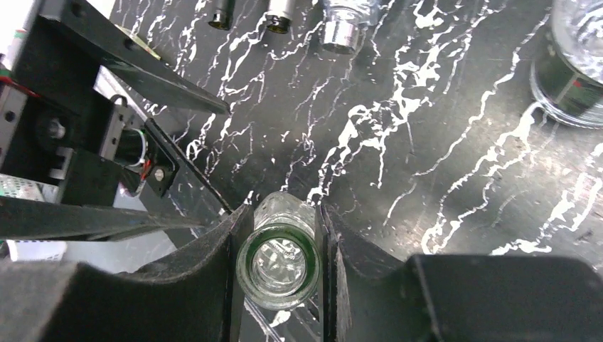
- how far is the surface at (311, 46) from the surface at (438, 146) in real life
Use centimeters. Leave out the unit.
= 18.8
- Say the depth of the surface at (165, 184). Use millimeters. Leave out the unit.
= 506
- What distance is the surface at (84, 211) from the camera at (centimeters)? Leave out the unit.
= 18.2
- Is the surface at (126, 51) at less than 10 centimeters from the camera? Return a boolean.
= False
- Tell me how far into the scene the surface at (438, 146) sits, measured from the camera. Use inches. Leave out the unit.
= 11.5
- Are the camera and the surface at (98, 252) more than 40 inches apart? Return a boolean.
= False
